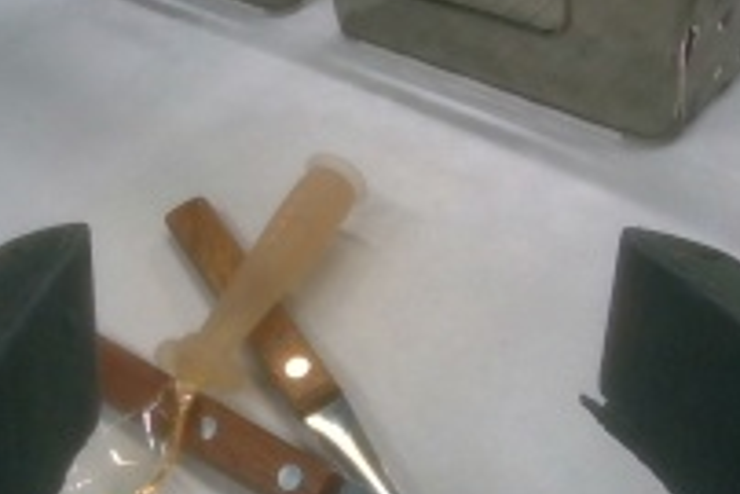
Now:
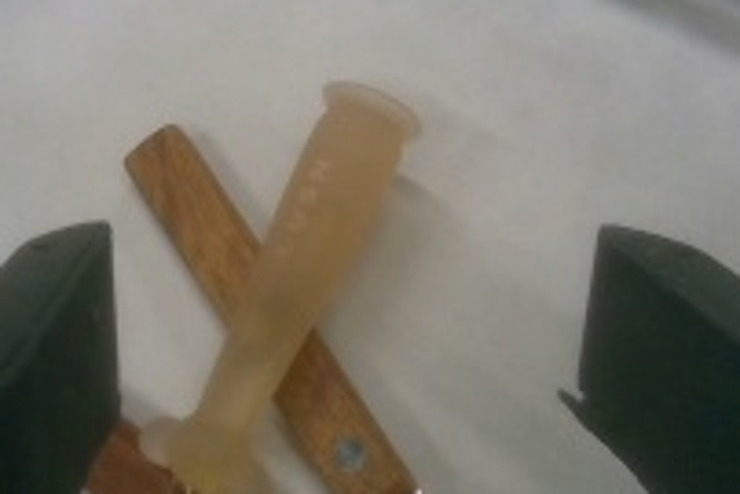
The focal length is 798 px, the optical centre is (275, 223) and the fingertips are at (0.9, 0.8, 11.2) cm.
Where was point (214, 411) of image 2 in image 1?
[206, 333]
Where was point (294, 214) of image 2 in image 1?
[277, 223]
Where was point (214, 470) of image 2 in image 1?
[200, 372]
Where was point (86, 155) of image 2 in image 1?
[135, 220]
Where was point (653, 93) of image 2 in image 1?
[522, 194]
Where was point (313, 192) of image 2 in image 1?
[289, 218]
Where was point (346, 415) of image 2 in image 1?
[298, 345]
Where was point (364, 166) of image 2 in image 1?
[326, 199]
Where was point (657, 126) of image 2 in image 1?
[523, 211]
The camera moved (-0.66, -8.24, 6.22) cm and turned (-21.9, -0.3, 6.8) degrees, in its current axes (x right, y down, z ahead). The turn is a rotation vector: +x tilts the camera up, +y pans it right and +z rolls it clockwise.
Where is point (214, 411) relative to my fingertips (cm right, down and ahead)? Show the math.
Match in image 1: (206, 333)
Lens distortion: small
Corrected for the turn = (206, 333) rotated by (21.9, 0.3, -6.8) degrees = (204, 31)
Parallax in y = 31 − 411 = -380 px
Pixels from centre = 31 − 223 = -192 px
Depth = (focal length × move down − pixels from centre × move ahead) ÷ parallax = (798 × (-8.24) − (-192) × 6.22) ÷ (-380) = (-6575.52 − (-1194.24)) ÷ (-380) = -5381.28 ÷ (-380) = 14.2 cm
Right of the camera = (x − centre x) × depth ÷ focal length = (214 − 275) × 14.2 ÷ 798 = -1.1 cm
Down from the camera = (y − centre y) × depth ÷ focal length = (411 − 223) × 14.2 ÷ 798 = 3.3 cm
Offset = (right, down, depth) − fingertips = (-1.1, 3.3, 14.2) − (0.9, 0.8, 11.2) = (-2.0, 2.5, 3.0) cm
Would closing now pinch that exact spot? no
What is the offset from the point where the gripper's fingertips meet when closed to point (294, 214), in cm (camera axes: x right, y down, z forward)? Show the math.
Match in image 1: (277, 223)
Lens distortion: small
Corrected for the turn = (277, 223) rotated by (21.9, 0.3, -6.8) degrees = (262, -98)
Parallax in y = -98 − 214 = -312 px
Pixels from centre = -98 − 223 = -321 px
Depth = (focal length × move down − pixels from centre × move ahead) ÷ parallax = (798 × (-8.24) − (-321) × 6.22) ÷ (-312) = (-6575.52 − (-1996.62)) ÷ (-312) = -4578.9 ÷ (-312) = 14.7 cm
Right of the camera = (x − centre x) × depth ÷ focal length = (294 − 275) × 14.7 ÷ 798 = 0.4 cm
Down from the camera = (y − centre y) × depth ÷ focal length = (214 − 223) × 14.7 ÷ 798 = -0.2 cm
Offset = (right, down, depth) − fingertips = (0.4, -0.2, 14.7) − (0.9, 0.8, 11.2) = (-0.5, -1.0, 3.5) cm
Would closing now pinch that exact spot? no
